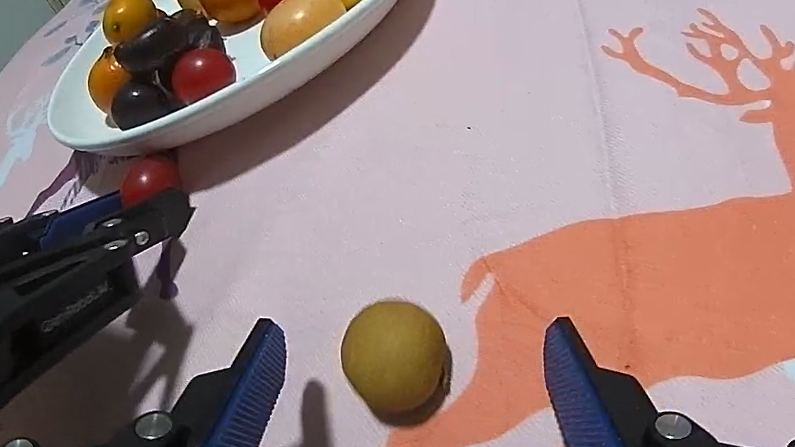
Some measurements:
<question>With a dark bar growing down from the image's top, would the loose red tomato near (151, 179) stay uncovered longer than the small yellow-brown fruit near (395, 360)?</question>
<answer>no</answer>
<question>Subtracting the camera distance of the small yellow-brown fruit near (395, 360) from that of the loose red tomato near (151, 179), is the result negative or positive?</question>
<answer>positive</answer>
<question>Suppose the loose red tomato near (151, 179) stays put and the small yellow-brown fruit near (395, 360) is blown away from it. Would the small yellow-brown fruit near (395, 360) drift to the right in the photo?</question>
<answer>yes</answer>
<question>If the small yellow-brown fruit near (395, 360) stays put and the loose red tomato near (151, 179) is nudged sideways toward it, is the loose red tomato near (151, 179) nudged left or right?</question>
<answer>right</answer>
